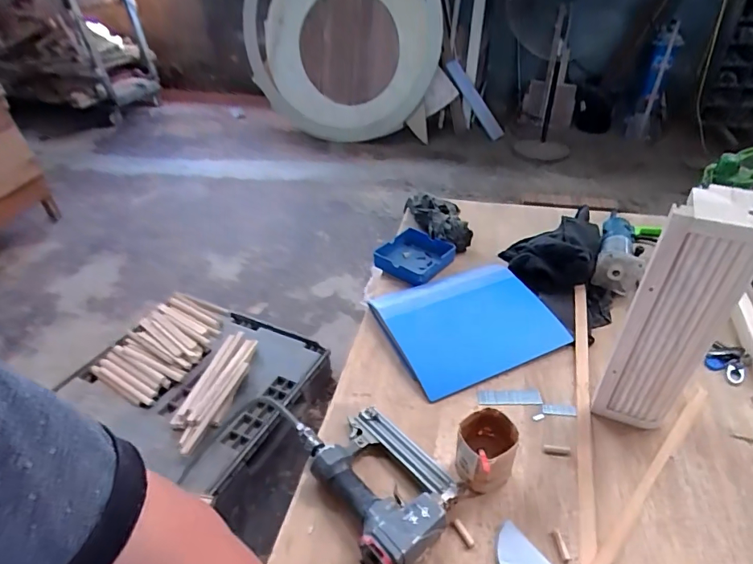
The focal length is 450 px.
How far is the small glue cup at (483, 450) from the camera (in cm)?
65.3
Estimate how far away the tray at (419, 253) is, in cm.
106.7
